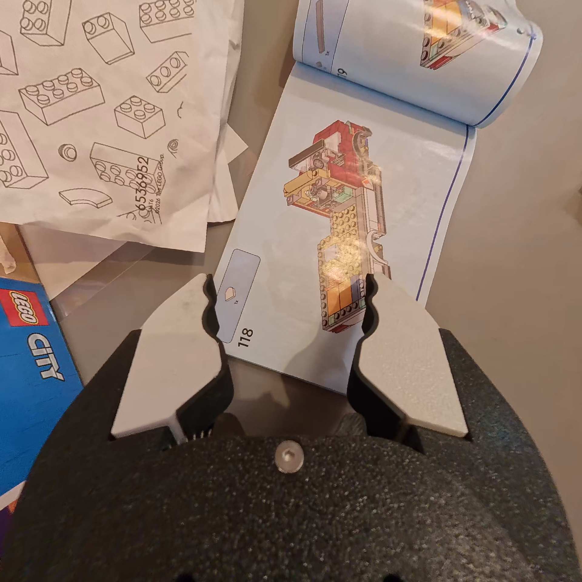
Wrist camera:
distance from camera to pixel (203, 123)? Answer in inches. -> 4.7 inches
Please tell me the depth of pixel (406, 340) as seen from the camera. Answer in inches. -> 3.2 inches
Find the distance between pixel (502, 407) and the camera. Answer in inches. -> 2.5 inches
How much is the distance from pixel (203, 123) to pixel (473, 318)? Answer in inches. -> 7.6 inches
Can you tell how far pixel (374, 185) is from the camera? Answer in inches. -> 6.1 inches
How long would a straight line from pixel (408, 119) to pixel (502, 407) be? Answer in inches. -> 6.8 inches
